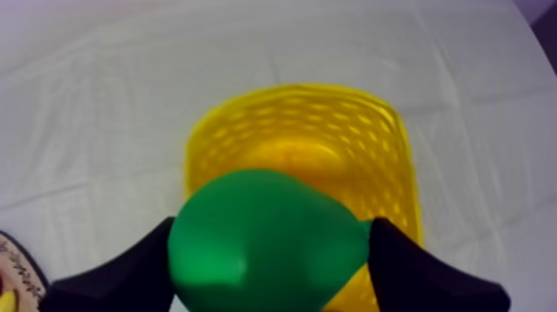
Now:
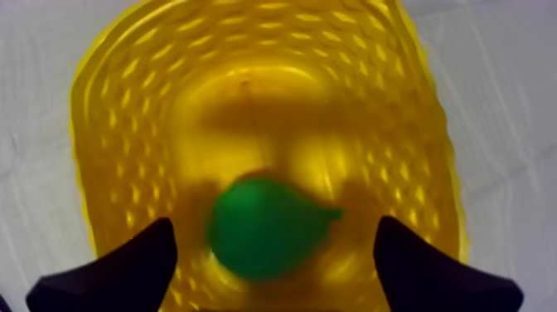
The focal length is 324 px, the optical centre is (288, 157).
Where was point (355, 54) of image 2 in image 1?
[369, 144]
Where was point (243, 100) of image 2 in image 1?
[286, 165]
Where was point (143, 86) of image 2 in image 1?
[224, 145]
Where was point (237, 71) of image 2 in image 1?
[284, 144]
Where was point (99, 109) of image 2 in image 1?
[199, 157]
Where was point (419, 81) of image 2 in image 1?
[405, 167]
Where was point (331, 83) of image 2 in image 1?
[350, 161]
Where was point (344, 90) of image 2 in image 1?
[358, 167]
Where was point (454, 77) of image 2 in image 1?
[441, 162]
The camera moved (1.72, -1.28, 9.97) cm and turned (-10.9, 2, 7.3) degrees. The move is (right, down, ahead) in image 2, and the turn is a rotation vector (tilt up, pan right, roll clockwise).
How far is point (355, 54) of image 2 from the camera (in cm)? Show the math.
Match in image 1: (369, 144)
Lens distortion: too large to triangulate
Depth by eye: about 20.1 cm
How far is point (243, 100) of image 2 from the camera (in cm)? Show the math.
Match in image 1: (286, 165)
Lens distortion: small
Without the rotation = (286, 165) rotated by (10.9, -2, -7.3) degrees = (272, 104)
Parallax in x = 272 - 243 = 29 px
Pixels from centre = 272 - 288 = -16 px
Depth = (focal length * move right - pixels from centre * move ahead) / parallax = (324 * 1.72 - (-16) * 9.97) / 29 = (557.28 - (-159.52)) / 29 = 716.8 / 29 = 24.7 cm
